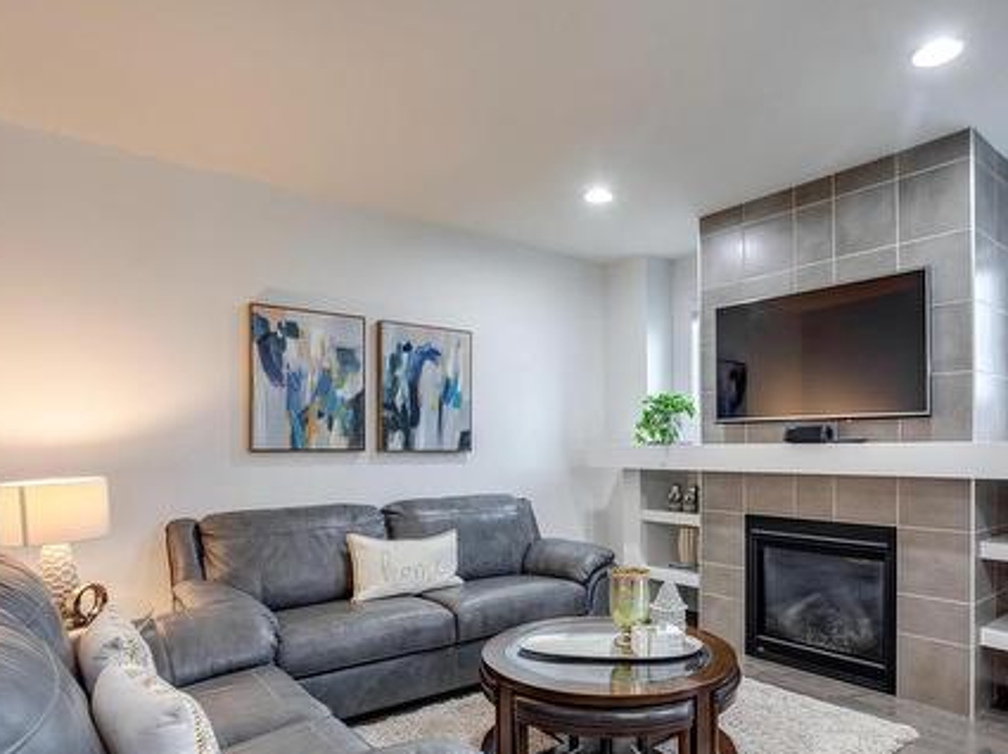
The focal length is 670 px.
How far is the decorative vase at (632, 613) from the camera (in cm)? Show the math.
Opposite edges: (626, 565), (626, 651)
True size ~ 31.7 cm
Apparent size = 651 - 565 = 86 px
Depth = focal length * true size / apparent size = 670 * 31.7 / 86 = 247.0 cm
